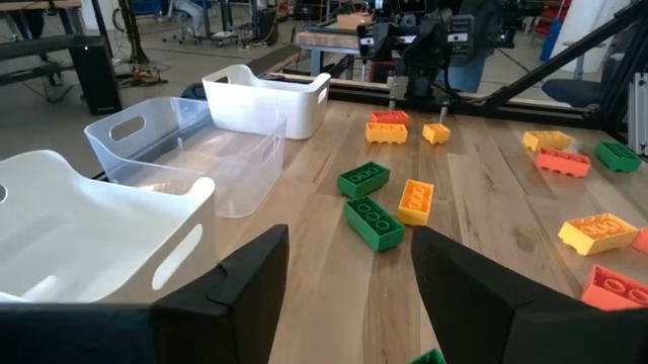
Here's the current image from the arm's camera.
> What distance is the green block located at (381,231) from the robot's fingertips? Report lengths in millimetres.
approx. 215 mm
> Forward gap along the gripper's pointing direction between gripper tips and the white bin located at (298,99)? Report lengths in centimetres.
approx. 41.9 cm
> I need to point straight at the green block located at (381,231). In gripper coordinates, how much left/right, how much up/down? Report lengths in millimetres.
right: 42 mm and down: 95 mm
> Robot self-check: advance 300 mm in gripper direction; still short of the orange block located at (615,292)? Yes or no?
no
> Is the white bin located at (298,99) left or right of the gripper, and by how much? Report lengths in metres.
left: 0.055 m
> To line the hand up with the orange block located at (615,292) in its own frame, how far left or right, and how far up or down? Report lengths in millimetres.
right: 224 mm and down: 117 mm
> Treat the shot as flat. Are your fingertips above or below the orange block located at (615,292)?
above
